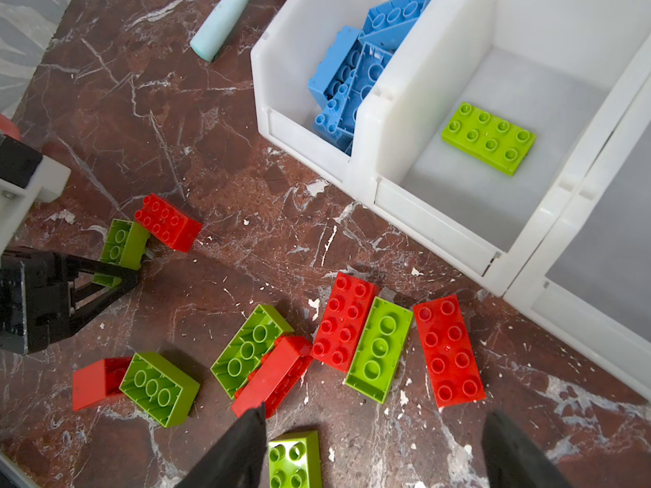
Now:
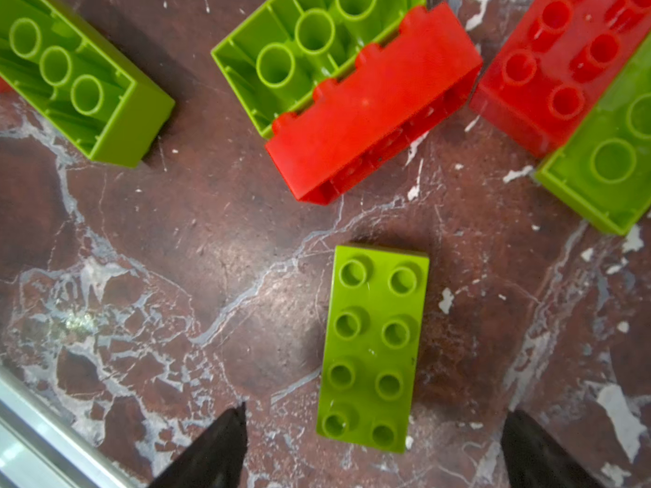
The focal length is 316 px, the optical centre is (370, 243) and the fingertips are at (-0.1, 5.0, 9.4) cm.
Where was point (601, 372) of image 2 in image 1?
[411, 475]
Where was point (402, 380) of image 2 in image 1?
out of view
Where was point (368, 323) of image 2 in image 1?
[285, 479]
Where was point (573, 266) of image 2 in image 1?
[382, 419]
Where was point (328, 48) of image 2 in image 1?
[252, 356]
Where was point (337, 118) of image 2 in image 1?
[254, 390]
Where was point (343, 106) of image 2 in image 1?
[257, 382]
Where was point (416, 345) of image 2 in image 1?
[307, 486]
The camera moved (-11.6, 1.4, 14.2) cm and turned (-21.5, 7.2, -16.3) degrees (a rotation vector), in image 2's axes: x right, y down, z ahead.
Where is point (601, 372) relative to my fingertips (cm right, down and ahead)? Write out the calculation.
Match in image 1: (411, 475)
Lens distortion: small
Corrected for the turn = (411, 475) rotated by (21.5, -7.2, 16.3) degrees = (327, 324)
Disparity in x = 327 - 601 = -274 px
Pixels from centre = 327 - 370 = -43 px
Depth = (focal length × move right - pixels from centre × move ahead) / disparity = (316 × (-11.6) - (-43) × 14.2) / (-274) = (-3665.6 - (-610.6)) / (-274) = -3055 / (-274) = 11.1 cm
Right of the camera ≈ 8.2 cm
Down from the camera ≈ 4.3 cm
From the fingertips = (right, down, depth) - fingertips = (8.2, 4.3, 11.1) - (-0.1, 5.0, 9.4) = (8.3, -0.7, 1.7) cm
Between the fingers? no
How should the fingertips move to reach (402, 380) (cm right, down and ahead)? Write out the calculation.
Match in image 1: out of view, so can't triangulate
Estimated depth ≈ 10.2 cm
Right of the camera ≈ 1.1 cm
Down from the camera ≈ 4.2 cm
From the fingertips = (right, down, depth) - fingertips = (1.1, 4.2, 10.2) - (-0.1, 5.0, 9.4) = (1.2, -0.8, 0.8) cm
Between the fingers? maybe
